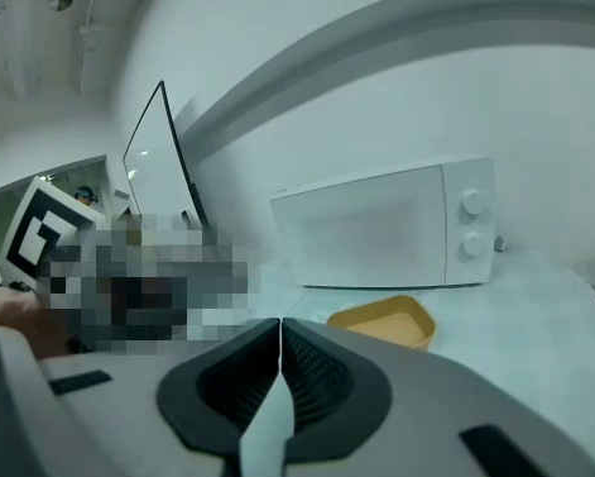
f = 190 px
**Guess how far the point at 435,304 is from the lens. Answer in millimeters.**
322

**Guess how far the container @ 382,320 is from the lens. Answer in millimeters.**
331

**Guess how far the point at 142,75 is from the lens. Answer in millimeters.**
922

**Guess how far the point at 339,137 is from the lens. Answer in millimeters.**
662

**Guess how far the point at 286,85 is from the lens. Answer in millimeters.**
663

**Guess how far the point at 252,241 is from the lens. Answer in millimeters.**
1161

